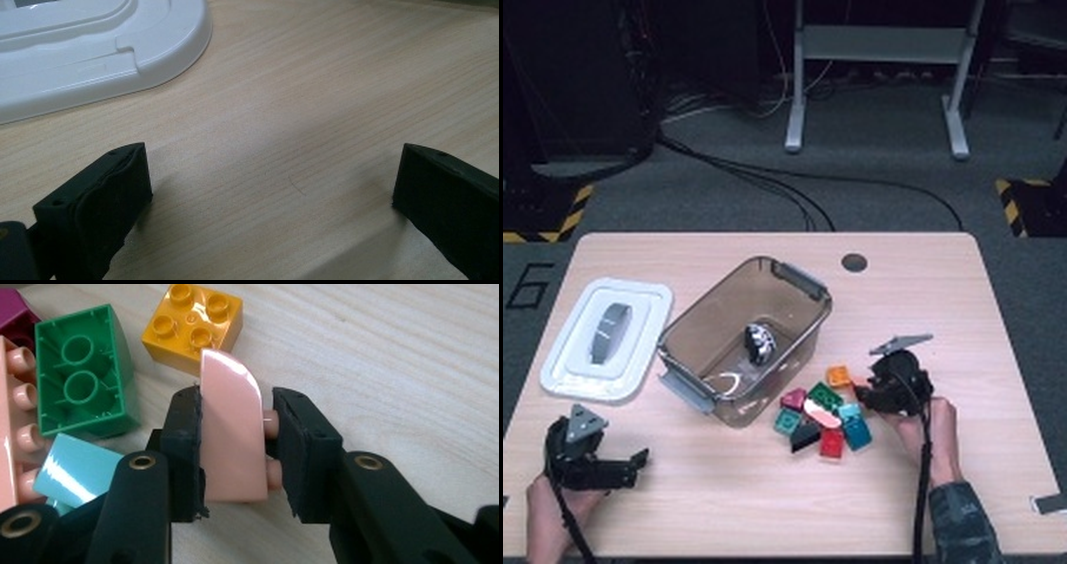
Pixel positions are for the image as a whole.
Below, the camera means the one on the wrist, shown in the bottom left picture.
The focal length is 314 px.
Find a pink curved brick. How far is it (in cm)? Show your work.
Position in the image: (232, 428)
Endpoints: (234, 359), (234, 501)
Size in the image = 501 − 359 = 142 px
Actual size ≈ 4.2 cm
Distance from the camera = focal length × actual size ÷ size in the image = 314 × 4.2 ÷ 142 = 9.3 cm
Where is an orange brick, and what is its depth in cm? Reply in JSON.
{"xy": [194, 323], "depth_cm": 12.4}
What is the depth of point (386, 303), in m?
0.140
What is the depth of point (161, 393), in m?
0.135
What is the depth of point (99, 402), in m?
0.115
